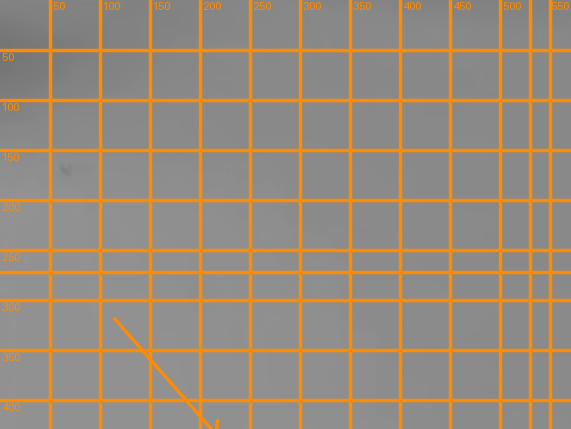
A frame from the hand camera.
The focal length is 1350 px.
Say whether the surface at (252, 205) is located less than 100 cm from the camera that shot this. yes
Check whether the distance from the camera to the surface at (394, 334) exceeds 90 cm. no
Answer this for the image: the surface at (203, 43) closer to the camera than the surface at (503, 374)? no
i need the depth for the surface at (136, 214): The surface at (136, 214) lies at roughly 46.9 cm from the camera.
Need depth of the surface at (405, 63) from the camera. The surface at (405, 63) is at a depth of 52.1 cm.
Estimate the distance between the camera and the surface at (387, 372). Judging by eye, the surface at (387, 372) is 42.9 cm from the camera.
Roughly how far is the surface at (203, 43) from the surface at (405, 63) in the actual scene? The estimated distance from the surface at (405, 63) to the surface at (203, 43) is 7.9 cm.
